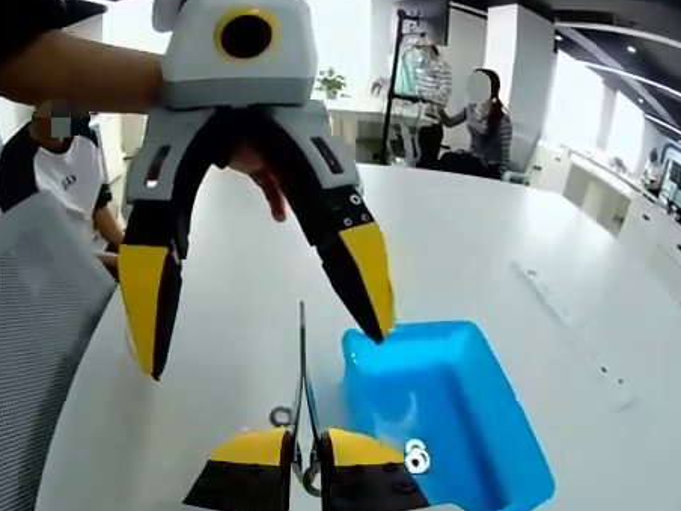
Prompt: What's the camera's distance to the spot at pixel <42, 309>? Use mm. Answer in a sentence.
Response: I'd say 212 mm.

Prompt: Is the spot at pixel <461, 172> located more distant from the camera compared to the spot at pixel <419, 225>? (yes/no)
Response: yes

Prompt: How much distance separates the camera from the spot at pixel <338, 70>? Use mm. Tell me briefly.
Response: 2878 mm, roughly.

